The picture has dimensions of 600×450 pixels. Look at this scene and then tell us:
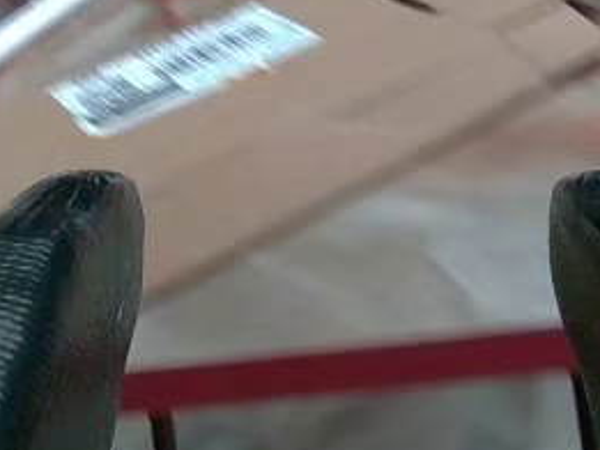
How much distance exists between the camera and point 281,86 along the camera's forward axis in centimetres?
33.5

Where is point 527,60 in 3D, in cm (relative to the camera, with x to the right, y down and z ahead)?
(7.9, -5.7, 32.3)

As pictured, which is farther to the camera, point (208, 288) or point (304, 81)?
point (304, 81)

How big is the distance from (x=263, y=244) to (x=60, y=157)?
8.9 centimetres

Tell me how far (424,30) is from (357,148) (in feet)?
0.236

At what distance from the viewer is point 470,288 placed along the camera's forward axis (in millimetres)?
252

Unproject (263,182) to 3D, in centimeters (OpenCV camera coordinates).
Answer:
(-1.2, -1.4, 29.5)

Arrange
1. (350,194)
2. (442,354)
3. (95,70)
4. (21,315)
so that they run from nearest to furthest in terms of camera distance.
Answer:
(21,315)
(442,354)
(350,194)
(95,70)

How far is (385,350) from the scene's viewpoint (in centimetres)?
24.4

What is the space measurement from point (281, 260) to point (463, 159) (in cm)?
6.9

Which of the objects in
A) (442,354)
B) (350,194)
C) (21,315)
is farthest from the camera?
(350,194)

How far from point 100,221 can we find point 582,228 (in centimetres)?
4.7

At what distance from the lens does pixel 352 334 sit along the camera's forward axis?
24.7 centimetres

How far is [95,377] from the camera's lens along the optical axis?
82 millimetres

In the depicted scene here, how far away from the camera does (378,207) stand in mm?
286

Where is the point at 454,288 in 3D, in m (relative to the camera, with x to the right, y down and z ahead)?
(0.041, 0.016, 0.253)

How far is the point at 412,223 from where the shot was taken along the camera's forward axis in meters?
0.277

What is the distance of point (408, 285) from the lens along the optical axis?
25.7cm

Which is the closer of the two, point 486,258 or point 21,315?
point 21,315

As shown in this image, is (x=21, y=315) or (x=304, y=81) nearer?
(x=21, y=315)

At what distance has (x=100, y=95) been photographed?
35.8 cm

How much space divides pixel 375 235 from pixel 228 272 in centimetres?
4.4

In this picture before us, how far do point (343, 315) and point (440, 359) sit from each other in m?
0.028
